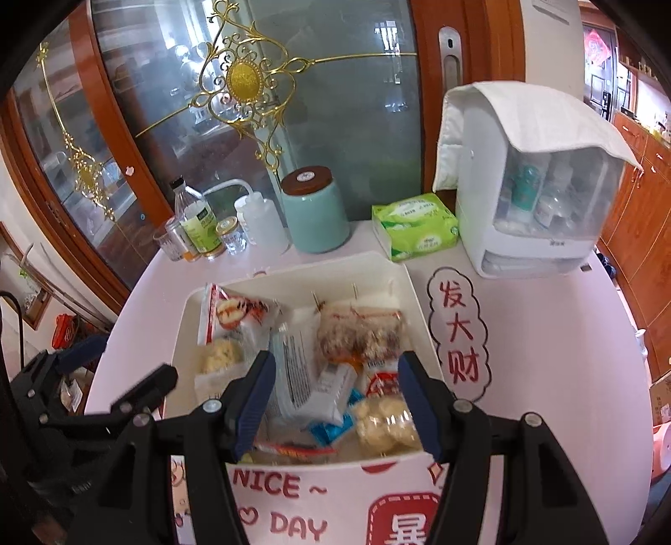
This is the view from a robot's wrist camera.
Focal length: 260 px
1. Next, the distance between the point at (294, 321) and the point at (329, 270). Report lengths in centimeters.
Measured point to point, the point at (294, 321) and the point at (329, 270) are 10.0cm apart.
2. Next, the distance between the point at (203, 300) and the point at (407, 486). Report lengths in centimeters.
Measured point to point, the point at (203, 300) and the point at (407, 486) are 34.8cm apart.
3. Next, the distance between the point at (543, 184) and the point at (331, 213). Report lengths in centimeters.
Measured point to point, the point at (543, 184) and the point at (331, 213) are 33.2cm apart.
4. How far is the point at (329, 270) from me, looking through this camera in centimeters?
The depth of the point at (329, 270) is 34.0cm.
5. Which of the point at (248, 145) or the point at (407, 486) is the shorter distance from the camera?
Looking at the point at (248, 145) and the point at (407, 486), the camera sits closer to the point at (407, 486).
